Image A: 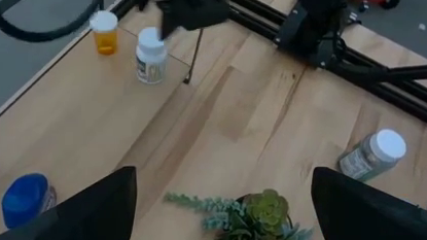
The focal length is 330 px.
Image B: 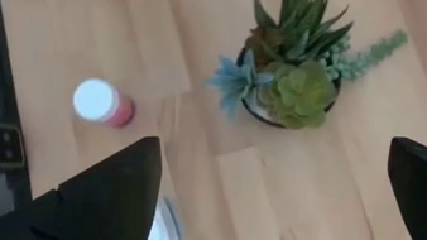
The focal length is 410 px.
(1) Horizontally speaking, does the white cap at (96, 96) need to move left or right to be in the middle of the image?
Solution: Right
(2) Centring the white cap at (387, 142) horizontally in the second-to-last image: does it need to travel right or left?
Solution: Left
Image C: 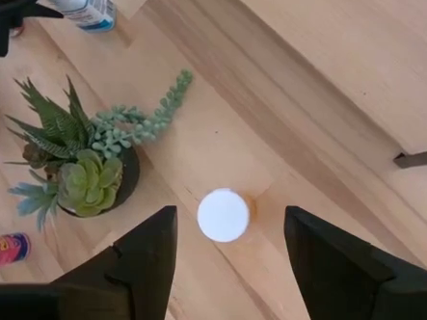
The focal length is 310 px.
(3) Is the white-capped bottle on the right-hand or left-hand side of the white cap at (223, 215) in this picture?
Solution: Left
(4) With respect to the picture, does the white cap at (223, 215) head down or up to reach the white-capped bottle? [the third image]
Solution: Up
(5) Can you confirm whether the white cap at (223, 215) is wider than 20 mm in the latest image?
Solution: Yes
